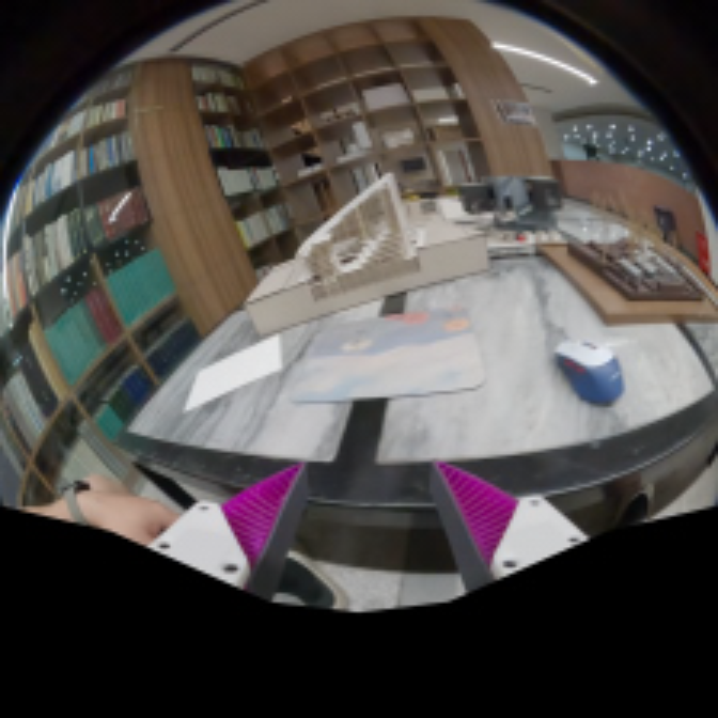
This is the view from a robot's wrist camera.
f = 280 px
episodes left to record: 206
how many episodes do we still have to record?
There are 206 episodes left to record.
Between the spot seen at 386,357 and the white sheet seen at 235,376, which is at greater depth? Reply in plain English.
Comparing the spot seen at 386,357 with the white sheet seen at 235,376, the object at greater depth is the white sheet.
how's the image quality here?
Well lit, a bit soft, strong fisheye distortion
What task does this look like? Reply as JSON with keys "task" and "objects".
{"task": "probably placing the computer mouse on the mouse pad", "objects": ["computer mouse", "mouse pad"]}
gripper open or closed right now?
Open, jaws apart
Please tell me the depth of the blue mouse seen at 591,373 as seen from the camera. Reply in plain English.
The blue mouse seen at 591,373 lies at roughly 212 mm from the camera.
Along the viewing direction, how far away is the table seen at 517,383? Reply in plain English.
From the lens, the table seen at 517,383 is about 281 mm away.
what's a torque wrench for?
It tightens a bolt or nut to a set torque.
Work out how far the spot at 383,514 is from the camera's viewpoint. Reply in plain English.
In camera coordinates, the spot at 383,514 has a depth of 220 mm.
